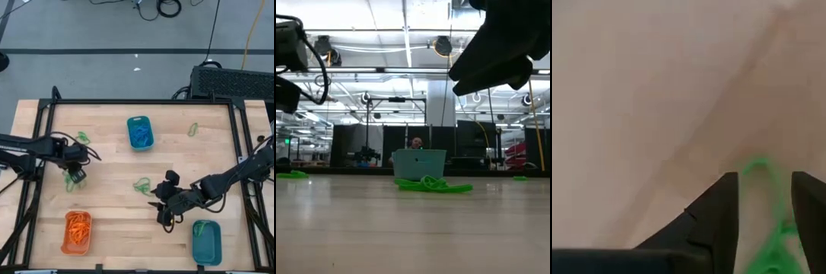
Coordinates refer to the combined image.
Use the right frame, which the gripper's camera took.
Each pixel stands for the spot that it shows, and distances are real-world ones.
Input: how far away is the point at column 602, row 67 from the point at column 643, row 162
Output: 4.3 centimeters.
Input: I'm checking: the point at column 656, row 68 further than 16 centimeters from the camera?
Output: No.
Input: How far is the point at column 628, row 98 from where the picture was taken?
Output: 13.0 centimeters.
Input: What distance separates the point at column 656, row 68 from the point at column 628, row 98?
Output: 1.7 centimeters.
